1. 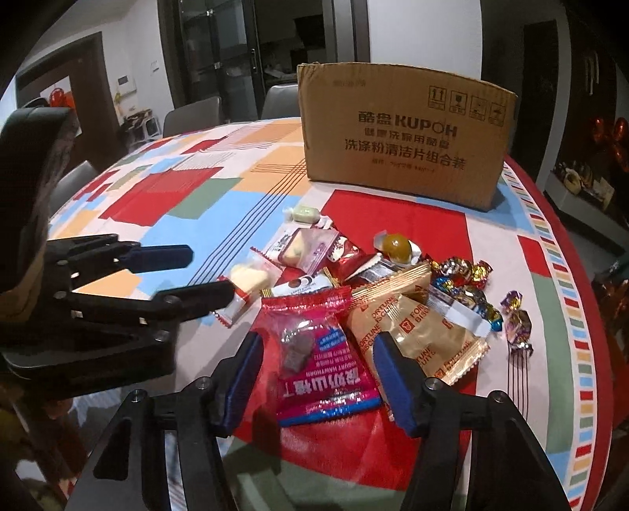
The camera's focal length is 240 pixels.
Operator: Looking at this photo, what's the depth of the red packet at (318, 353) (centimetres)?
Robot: 12.4 centimeters.
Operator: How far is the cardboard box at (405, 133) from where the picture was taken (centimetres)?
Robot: 21.0 centimeters.
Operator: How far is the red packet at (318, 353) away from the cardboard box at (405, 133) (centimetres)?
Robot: 22.4 centimeters.
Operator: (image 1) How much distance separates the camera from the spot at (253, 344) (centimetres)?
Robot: 10.4 centimeters.
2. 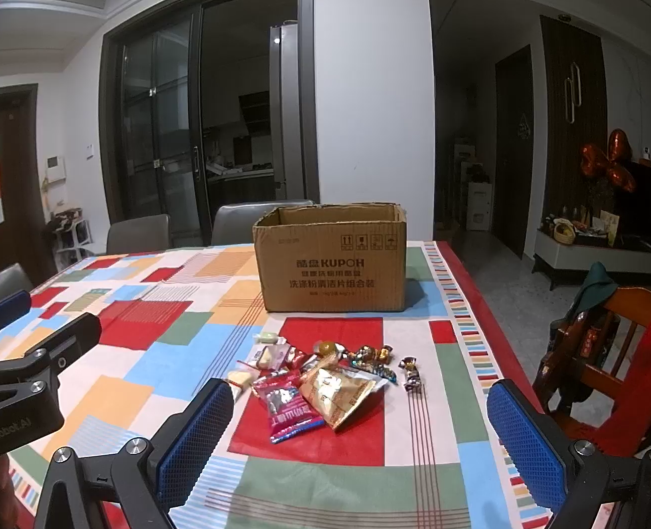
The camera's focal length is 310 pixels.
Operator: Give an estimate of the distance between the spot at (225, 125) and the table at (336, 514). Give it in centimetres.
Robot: 427.4 centimeters.
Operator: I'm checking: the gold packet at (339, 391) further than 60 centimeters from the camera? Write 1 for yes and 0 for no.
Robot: 0
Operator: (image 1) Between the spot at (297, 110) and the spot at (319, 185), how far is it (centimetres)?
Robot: 53.3 centimeters.
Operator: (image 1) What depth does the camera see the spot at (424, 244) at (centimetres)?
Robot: 20.8 centimeters.
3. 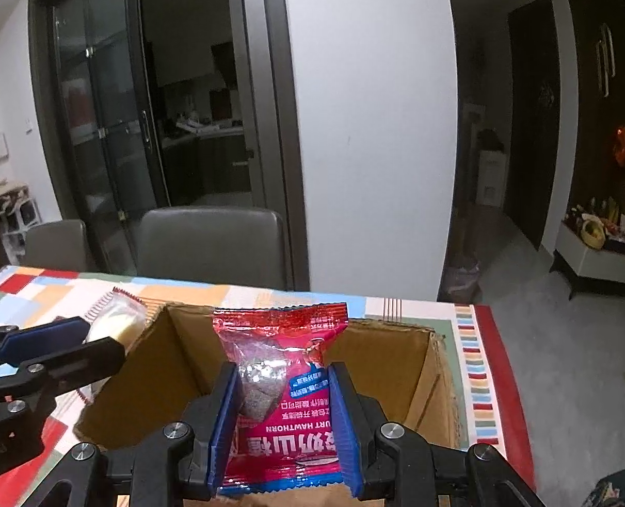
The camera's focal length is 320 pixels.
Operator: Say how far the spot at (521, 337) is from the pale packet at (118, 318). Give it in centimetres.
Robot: 173.9 centimeters.
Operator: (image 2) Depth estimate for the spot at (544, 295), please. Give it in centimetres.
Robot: 186.2 centimeters.
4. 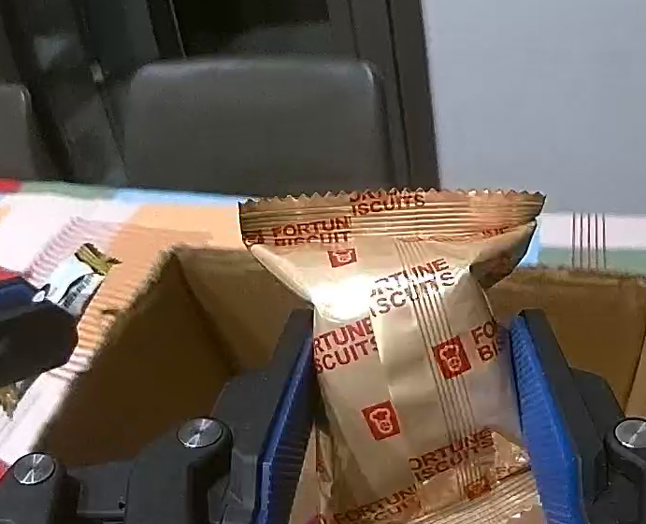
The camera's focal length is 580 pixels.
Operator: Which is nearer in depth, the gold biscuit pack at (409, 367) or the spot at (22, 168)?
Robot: The gold biscuit pack at (409, 367).
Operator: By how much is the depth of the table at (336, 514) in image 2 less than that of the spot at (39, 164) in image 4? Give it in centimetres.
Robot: 59.2 centimeters.
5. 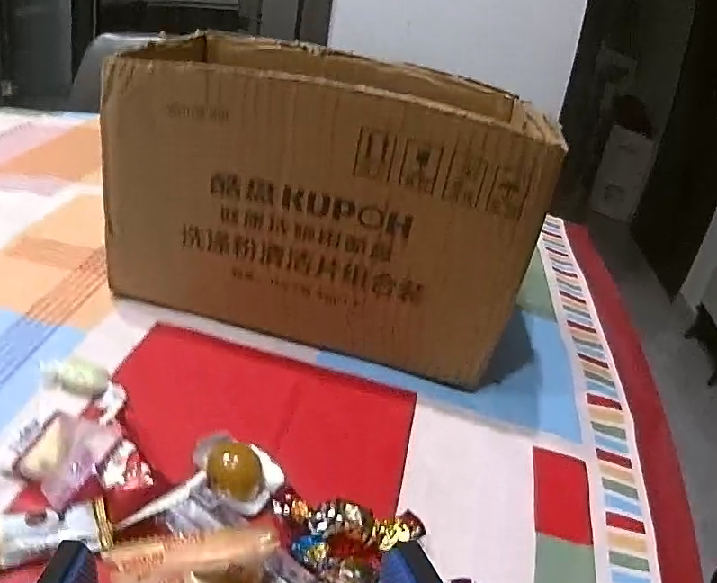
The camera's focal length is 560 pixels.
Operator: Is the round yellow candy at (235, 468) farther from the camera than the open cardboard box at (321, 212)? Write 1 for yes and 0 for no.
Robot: 0
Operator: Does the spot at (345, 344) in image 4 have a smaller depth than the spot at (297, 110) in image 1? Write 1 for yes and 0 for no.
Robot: 1
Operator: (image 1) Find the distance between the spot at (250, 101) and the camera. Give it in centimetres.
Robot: 138.5 centimeters.
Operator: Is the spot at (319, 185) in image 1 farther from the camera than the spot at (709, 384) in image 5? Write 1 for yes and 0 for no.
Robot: 0
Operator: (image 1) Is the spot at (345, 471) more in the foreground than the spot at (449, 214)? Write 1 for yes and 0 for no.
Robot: 1
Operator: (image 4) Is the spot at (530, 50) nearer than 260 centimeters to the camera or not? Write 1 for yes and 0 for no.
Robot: 1
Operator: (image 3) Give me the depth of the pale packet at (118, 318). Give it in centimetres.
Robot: 14.0 centimeters.
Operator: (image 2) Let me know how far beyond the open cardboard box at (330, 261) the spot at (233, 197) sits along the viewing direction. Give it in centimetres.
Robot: 327.3 centimeters.
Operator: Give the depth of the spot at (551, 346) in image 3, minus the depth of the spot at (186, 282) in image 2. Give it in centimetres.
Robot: 56.8 centimeters.
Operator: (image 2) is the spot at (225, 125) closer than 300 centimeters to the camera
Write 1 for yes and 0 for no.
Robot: 0
